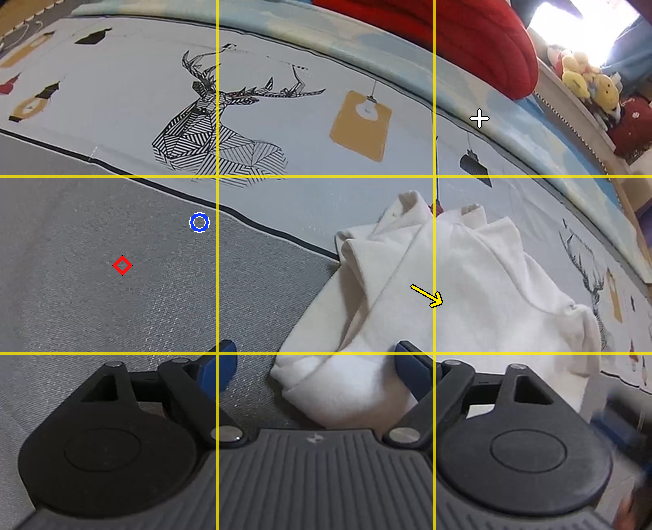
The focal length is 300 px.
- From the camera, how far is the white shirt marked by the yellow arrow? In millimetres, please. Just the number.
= 175
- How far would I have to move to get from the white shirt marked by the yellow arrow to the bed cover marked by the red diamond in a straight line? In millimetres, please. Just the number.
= 198
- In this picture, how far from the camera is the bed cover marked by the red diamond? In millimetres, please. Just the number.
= 165
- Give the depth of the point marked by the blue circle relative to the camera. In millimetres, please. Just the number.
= 193
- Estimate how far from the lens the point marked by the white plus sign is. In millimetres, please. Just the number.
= 412
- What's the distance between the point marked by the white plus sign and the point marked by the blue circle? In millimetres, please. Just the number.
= 473
